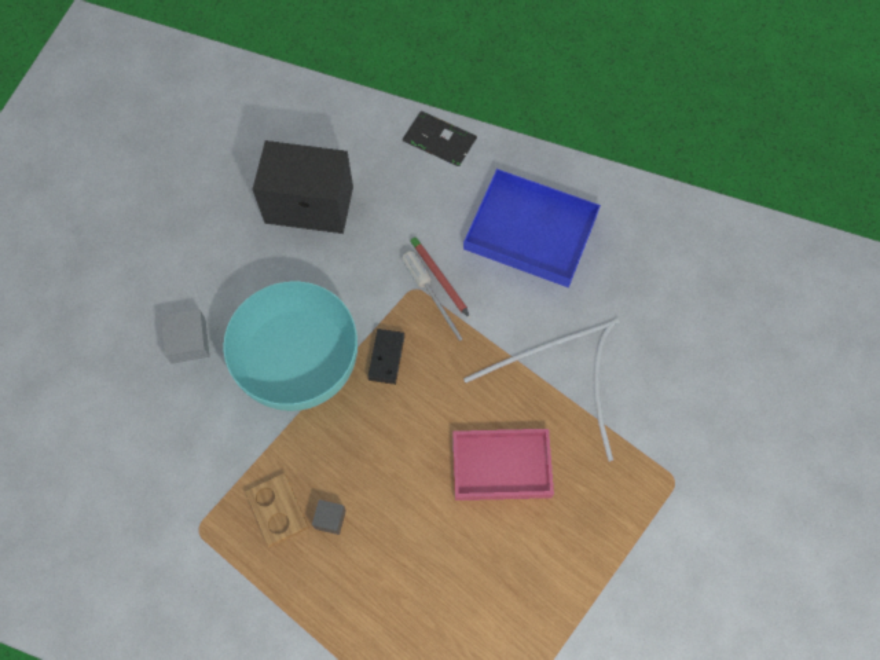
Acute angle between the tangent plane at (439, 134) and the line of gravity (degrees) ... 90 degrees
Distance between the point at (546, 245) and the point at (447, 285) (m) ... 0.14 meters
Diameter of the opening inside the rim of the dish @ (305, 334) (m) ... 0.15 meters
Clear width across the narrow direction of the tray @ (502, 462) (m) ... 0.07 meters
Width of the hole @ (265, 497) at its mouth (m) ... 0.02 meters
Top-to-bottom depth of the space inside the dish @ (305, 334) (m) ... 0.05 meters
